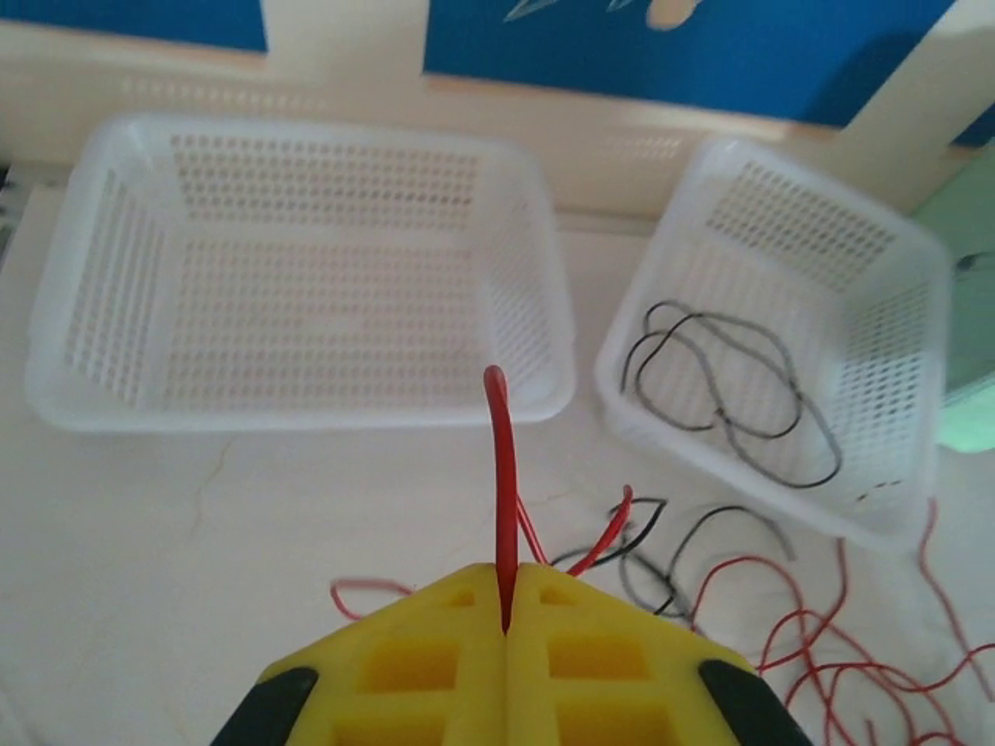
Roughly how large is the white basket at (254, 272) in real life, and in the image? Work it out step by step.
Physical span ≈ 35.7 cm
Edge pixels: (45, 272), (563, 272)
Span in the image = 563 − 45 = 518 px
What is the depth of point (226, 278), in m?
0.53
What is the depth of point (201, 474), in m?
0.46
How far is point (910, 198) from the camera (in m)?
0.69
